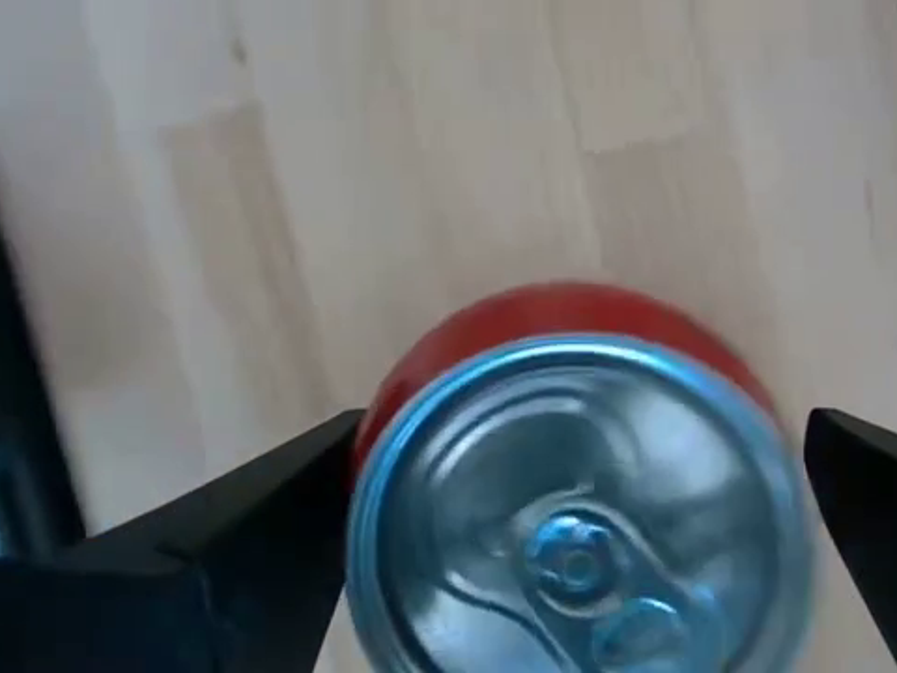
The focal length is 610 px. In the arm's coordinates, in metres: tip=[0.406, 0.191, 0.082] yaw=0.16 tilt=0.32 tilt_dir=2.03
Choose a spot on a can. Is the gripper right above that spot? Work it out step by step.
Can: pixel (578, 522)
Spot straight below the gripper: (592, 441)
Error right in the image ~ -0.002 m
Error up in the image ~ -0.008 m
Image right, in the arm's axes = (cos(yaw), sin(yaw)) = (cos(0.16), sin(0.16)) = (0.987, 0.159)
Image up, in the arm's axes = (-sin(yaw), cos(yaw)) = (-0.159, 0.987)
Move = error right * image right + error up * image up = -0.002 * (0.987, 0.159) + (-0.008) * (-0.159, 0.987) = (-0.001, -0.008) m
New position = tip + move = (0.406, 0.191) + (-0.001, -0.008) = (0.405, 0.183) m
Length of the move = sqrt((-0.001)**2 + (-0.008)**2) = 0.008 m
Lined up (within 0.02 m)? 0.008 < 0.02, so yes
